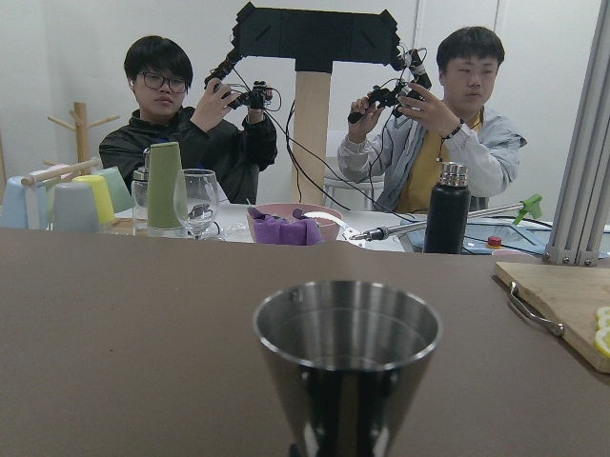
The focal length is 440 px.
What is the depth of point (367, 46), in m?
1.162
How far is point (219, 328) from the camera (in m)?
0.430
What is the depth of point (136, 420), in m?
0.304
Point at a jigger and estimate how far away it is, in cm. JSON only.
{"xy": [348, 345], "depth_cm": 20.6}
